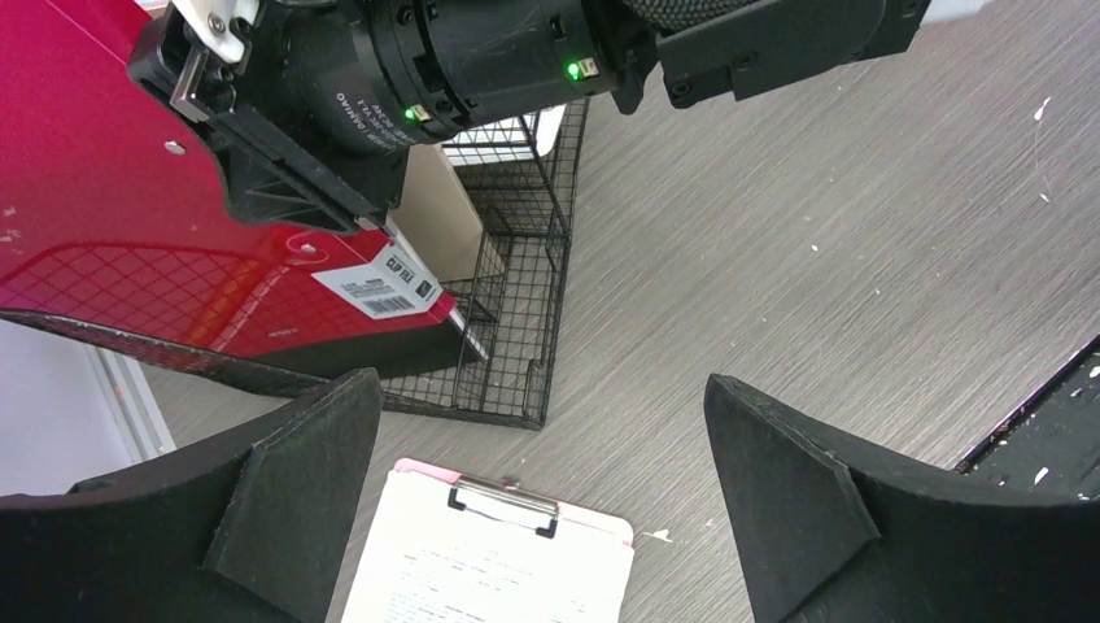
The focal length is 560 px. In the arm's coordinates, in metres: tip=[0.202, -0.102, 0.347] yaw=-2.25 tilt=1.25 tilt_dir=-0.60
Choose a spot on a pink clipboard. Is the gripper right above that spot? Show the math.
Pink clipboard: pixel (487, 558)
Going straight down, the gripper lands at: (633, 483)
Gap right in the image ~ -0.121 m
Gap up in the image ~ -0.058 m
Image right, in the arm's axes = (cos(yaw), sin(yaw)) = (cos(-2.25), sin(-2.25)) = (-0.628, -0.778)
Image up, in the arm's axes = (-sin(yaw), cos(yaw)) = (0.778, -0.628)
Move = gap right * image right + gap up * image up = -0.121 * (-0.628, -0.778) + (-0.058) * (0.778, -0.628) = (0.031, 0.131) m
New position = tip + move = (0.202, -0.102) + (0.031, 0.131) = (0.233, 0.029) m
Length of the move = sqrt(0.031**2 + 0.131**2) = 0.135 m
Lined up (within 0.02 m)? 0.135 >= 0.02, so no
